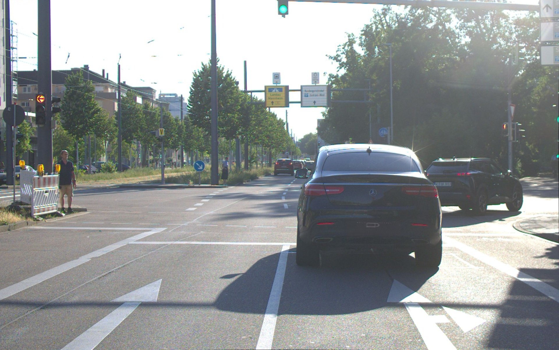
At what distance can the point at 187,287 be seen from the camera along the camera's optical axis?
11.9 m

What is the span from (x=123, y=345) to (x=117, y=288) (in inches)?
138

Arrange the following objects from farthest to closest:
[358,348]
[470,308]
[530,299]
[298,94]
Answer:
[298,94] > [530,299] > [470,308] > [358,348]

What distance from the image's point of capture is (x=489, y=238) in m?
19.7

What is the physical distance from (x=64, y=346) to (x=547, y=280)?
22.2 ft

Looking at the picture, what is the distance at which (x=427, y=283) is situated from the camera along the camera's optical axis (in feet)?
40.4

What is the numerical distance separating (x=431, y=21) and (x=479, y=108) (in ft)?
53.3

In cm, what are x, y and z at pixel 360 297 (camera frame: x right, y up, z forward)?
(92, -138, 1109)

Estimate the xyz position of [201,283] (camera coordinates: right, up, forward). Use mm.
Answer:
(-938, -1359, 12208)

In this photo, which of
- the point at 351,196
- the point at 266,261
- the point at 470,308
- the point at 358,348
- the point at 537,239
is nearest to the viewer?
the point at 358,348

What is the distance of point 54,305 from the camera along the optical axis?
1036 centimetres

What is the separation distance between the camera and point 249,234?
20.3 meters

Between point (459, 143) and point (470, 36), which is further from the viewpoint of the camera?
point (470, 36)

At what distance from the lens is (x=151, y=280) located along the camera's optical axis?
12.5m

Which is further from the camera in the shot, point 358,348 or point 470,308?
point 470,308

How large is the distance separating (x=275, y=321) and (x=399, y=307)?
1.56 meters

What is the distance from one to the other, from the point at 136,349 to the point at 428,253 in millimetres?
6512

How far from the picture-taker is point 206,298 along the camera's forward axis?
35.9 feet

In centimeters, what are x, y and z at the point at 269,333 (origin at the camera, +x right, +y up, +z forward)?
(-7, -141, 876)

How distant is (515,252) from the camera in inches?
660

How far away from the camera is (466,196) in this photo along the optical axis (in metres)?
26.2

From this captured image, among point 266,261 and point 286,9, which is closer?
point 266,261

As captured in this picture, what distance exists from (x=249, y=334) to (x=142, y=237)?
10.8 m
